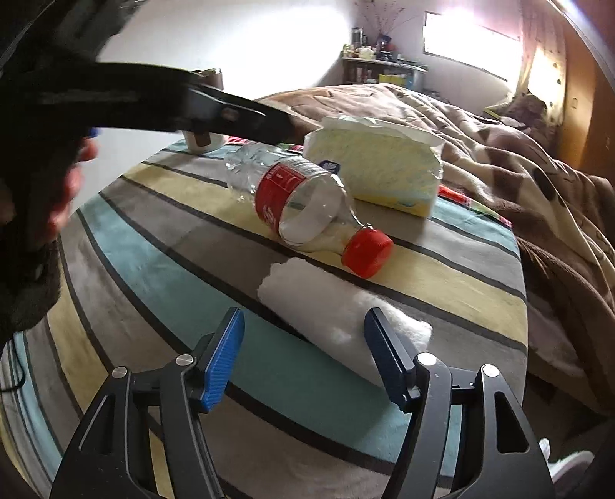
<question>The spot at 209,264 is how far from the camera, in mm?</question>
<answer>183 mm</answer>
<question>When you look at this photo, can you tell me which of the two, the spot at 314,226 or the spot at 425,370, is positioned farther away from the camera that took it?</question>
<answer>the spot at 314,226</answer>
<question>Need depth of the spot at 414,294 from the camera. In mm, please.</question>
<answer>158 mm</answer>
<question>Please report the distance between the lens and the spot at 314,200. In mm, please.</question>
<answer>146 mm</answer>
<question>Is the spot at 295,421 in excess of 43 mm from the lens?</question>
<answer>yep</answer>
